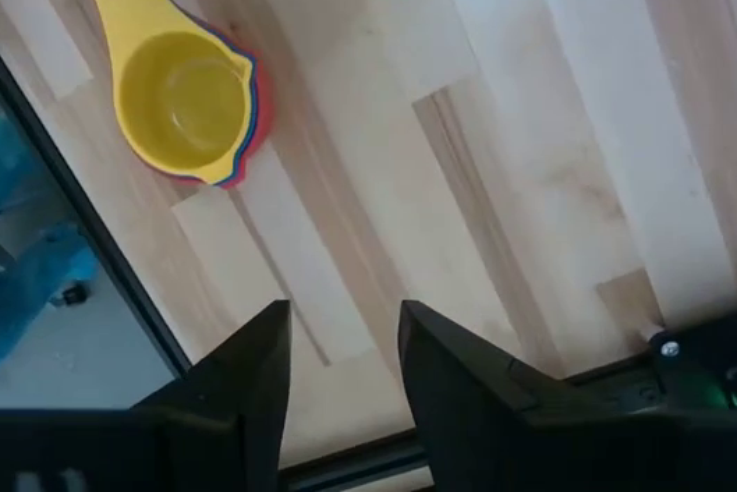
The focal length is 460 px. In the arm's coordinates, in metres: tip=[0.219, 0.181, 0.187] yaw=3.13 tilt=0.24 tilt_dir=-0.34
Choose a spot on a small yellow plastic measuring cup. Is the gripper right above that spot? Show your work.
Small yellow plastic measuring cup: at (185, 103)
Spot straight below the gripper: (392, 191)
Gap right in the picture ≈ -0.125 m
Gap up in the picture ≈ 0.053 m
Picture right, in the arm's axes = (cos(yaw), sin(yaw)) = (cos(3.13), sin(3.13)) = (-1.000, 0.012)
Picture up, in the arm's axes = (-sin(yaw), cos(yaw)) = (-0.012, -1.000)
Move = gap right × picture right + gap up × picture up = -0.125 × (-1.000, 0.012) + 0.053 × (-0.012, -1.000) = (0.124, -0.054) m
Target = tip + move = (0.219, 0.181) + (0.124, -0.054) = (0.343, 0.127) m
Distance to move = √(0.124² + (-0.054)²) = 0.135 m
Lined up (within 0.02 m)? 0.135 ≥ 0.02, so no
